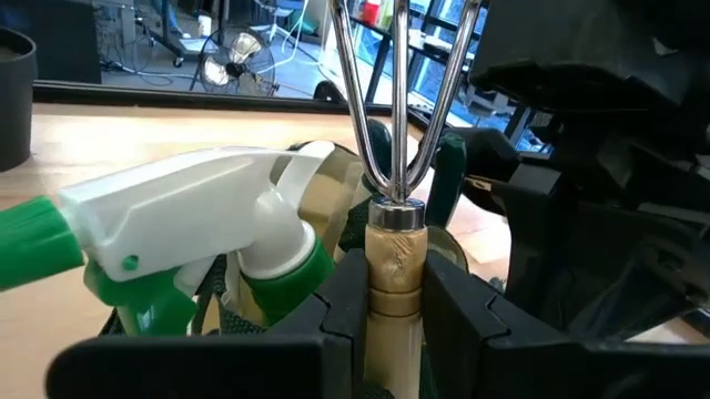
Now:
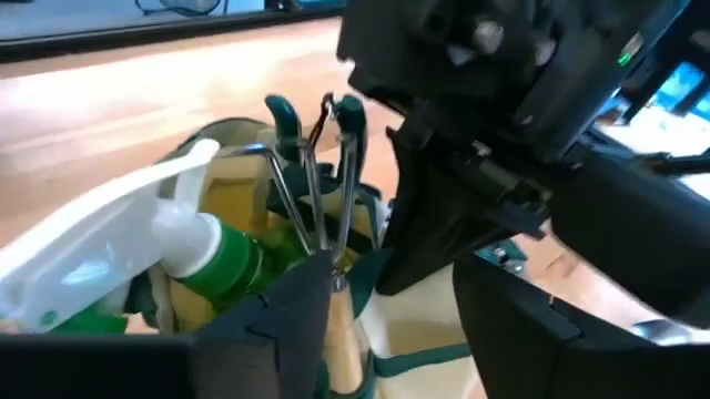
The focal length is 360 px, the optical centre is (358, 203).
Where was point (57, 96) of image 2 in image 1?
[116, 135]
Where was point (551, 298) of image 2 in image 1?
on the gripper
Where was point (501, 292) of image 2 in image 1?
on the gripper
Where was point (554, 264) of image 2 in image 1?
hidden
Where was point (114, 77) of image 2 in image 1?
[172, 128]
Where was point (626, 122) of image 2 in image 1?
hidden
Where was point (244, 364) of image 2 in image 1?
on the gripper
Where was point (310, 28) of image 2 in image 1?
hidden
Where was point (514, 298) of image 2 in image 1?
on the gripper
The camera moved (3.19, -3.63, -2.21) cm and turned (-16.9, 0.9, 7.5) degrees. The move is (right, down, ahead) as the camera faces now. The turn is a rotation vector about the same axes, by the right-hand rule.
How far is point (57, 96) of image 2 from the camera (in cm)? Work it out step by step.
Same point in image 1: (116, 135)
Lens distortion: small
Without the rotation = (116, 135) rotated by (16.9, -0.9, -7.5) degrees = (69, 52)
Disparity in y = 52 - 96 = -44 px
Pixels from centre = 52 - 203 = -151 px
Depth = (focal length × move down - pixels from centre × move ahead) / disparity = (360 × (-3.63) - (-151) × (-2.21)) / (-44) = (-1306.8 - 333.71) / (-44) = -1640.51 / (-44) = 37.3 cm
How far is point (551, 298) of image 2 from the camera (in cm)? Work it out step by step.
Same point in image 1: it moves with the camera, so can't triangulate
Depth ≈ 7.4 cm
